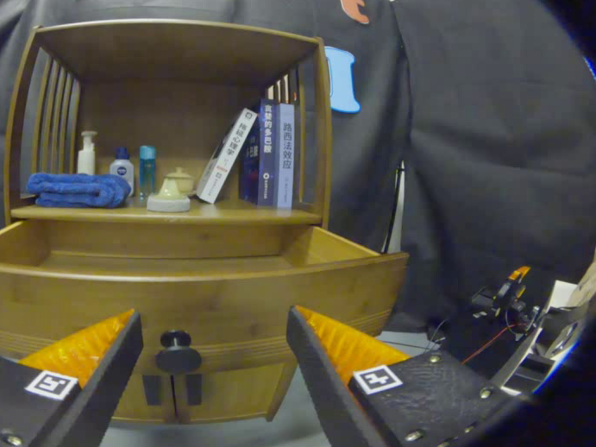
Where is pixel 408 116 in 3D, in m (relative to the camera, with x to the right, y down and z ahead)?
(0.541, -0.527, 1.145)

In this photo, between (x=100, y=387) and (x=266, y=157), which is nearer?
(x=100, y=387)

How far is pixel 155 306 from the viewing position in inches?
7.23

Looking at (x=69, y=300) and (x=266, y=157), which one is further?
(x=266, y=157)

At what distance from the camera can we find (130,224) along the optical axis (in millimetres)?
454

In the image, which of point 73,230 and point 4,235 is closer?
point 4,235

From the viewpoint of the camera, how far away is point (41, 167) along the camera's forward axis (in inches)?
14.59

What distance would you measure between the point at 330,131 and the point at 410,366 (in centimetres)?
45.5

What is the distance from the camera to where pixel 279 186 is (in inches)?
23.42

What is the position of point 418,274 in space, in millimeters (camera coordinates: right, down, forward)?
(589, 276, 1241)

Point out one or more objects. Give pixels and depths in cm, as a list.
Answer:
- round dish (168, 197): 41.8 cm
- small table (244, 213): 48.2 cm
- blue cap (122, 154): 56.4 cm

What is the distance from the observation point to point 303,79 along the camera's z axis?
549 millimetres

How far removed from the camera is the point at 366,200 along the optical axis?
1.122 meters

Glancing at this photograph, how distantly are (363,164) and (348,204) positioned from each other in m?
0.183

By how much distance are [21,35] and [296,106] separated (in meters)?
0.960

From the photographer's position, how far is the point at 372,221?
1.187m

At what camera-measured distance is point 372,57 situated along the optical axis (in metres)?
1.017

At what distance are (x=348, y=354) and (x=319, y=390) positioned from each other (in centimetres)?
2.1
